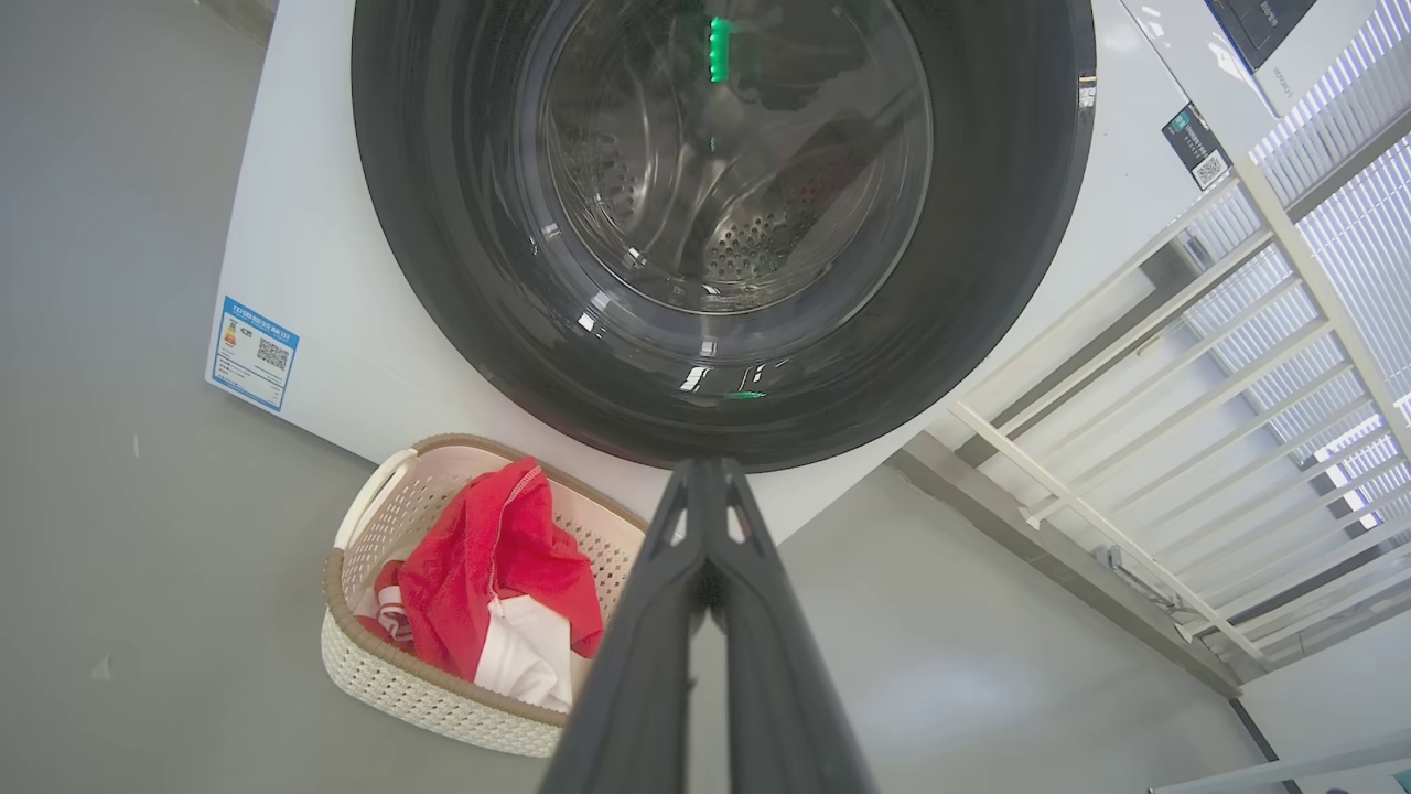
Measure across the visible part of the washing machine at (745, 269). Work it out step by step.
Physical size ≈ 74.7 cm
Edge pixels: (223, 269), (1117, 269)
Apparent size = 1117 − 223 = 894 px
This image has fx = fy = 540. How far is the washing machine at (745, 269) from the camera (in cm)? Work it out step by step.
Depth = focal length × physical size ÷ apparent size = 540 × 74.7 ÷ 894 = 45.1 cm
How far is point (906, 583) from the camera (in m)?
1.233
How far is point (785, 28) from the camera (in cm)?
35.9
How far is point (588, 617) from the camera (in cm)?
51.9
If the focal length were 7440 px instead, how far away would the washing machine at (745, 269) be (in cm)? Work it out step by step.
Depth = focal length × physical size ÷ apparent size = 7440 × 74.7 ÷ 894 = 621.7 cm
